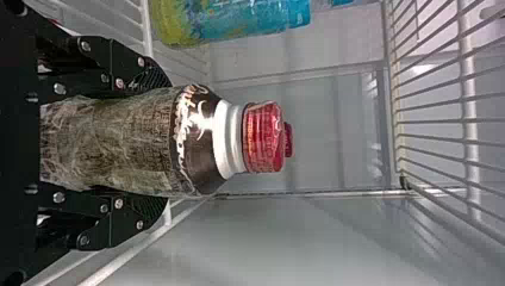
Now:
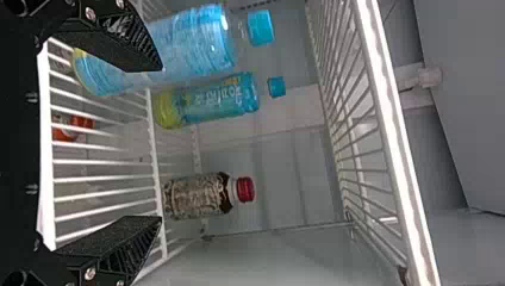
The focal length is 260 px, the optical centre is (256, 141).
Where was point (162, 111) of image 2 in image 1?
[164, 17]
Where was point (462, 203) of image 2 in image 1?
out of view
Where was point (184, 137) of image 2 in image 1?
[193, 68]
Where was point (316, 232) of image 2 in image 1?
[364, 202]
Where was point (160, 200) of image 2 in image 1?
hidden
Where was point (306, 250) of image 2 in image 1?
[366, 231]
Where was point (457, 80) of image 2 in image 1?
out of view
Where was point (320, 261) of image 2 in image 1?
[402, 255]
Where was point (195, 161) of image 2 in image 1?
hidden
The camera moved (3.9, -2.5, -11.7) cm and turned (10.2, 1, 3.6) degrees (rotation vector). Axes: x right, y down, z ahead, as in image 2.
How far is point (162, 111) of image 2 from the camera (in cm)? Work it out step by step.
In image 1: (164, 17)
Lens distortion: small
With the camera's turn undone = (164, 17) rotated by (-10.2, -1, -3.6) degrees = (159, 75)
Disparity in y = 75 − 111 = -36 px
Pixels from centre = 75 − 141 = -66 px
Depth = (focal length × move down − pixels from centre × move ahead) ÷ disparity = (260 × (-2.5) − (-66) × (-11.7)) ÷ (-36) = (-650 − 772.2) ÷ (-36) = -1422.2 ÷ (-36) = 39.5 cm
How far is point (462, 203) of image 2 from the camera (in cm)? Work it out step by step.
In image 1: out of view, so can't triangulate
Depth ≈ 44.9 cm
